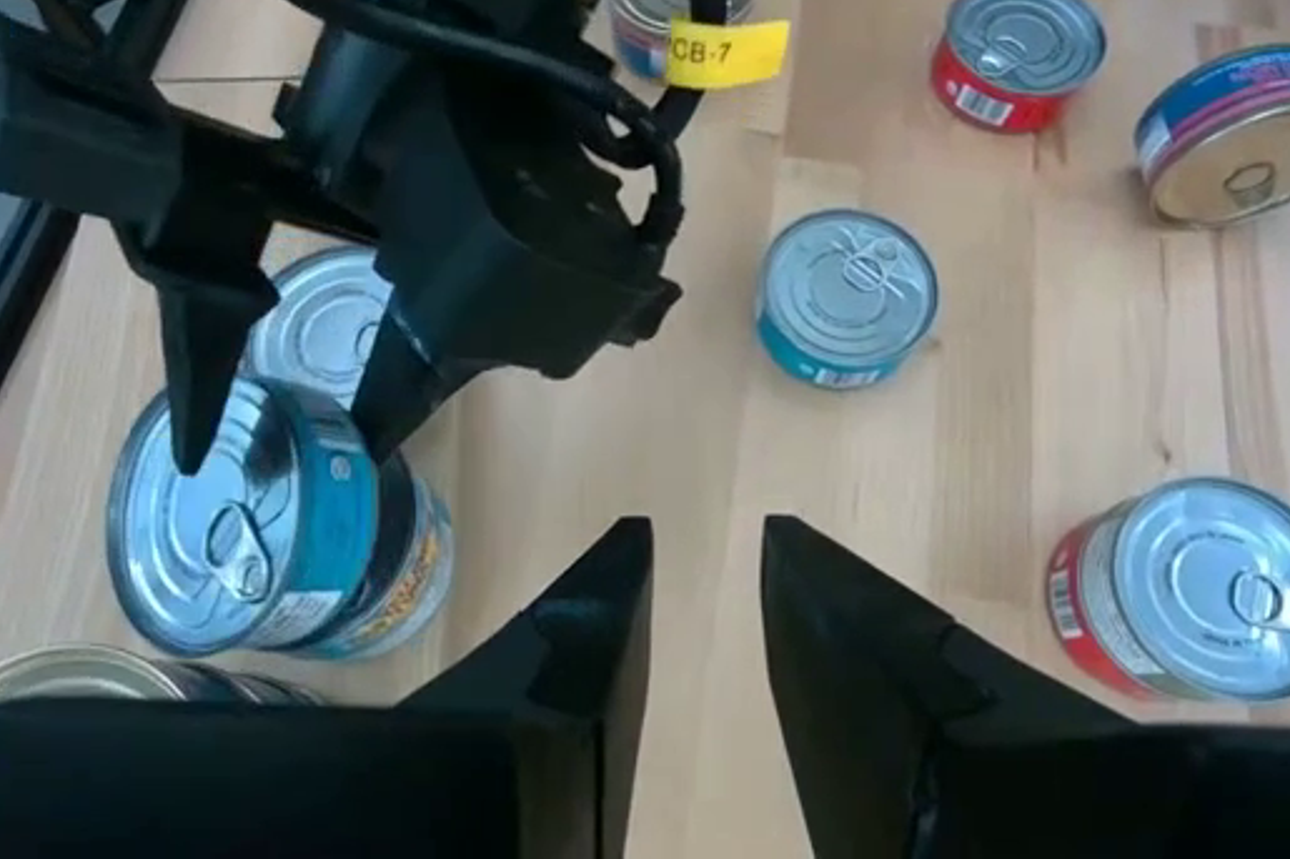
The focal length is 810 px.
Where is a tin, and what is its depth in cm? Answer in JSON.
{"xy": [1248, 131], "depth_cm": 37.8}
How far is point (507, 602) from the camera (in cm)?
37.1
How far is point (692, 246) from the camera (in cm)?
43.3
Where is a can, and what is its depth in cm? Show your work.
Pixel: (1198, 604)
Endpoints: (1198, 479), (1198, 697)
Span in pixels = 697 - 479 = 218 px
Real span ≈ 8.4 cm
Distance = focal length · real span / span in pixels = 810 · 8.4 / 218 = 31.2 cm
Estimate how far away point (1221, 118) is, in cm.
37.8
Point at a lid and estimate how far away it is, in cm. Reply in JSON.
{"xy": [201, 529], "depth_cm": 22.9}
